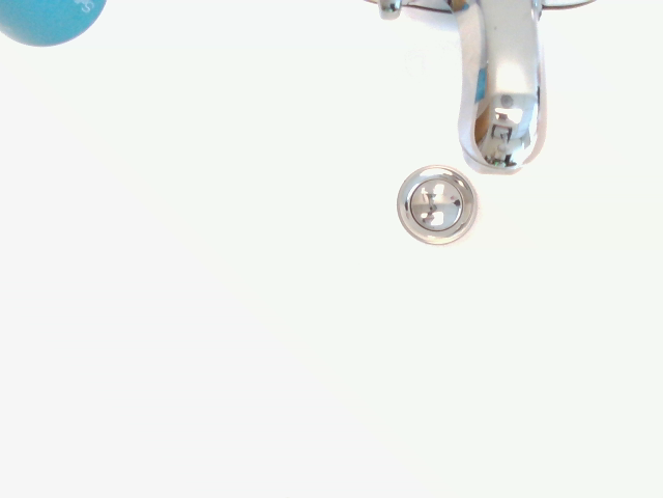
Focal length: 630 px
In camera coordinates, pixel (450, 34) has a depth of 17.2 inches.
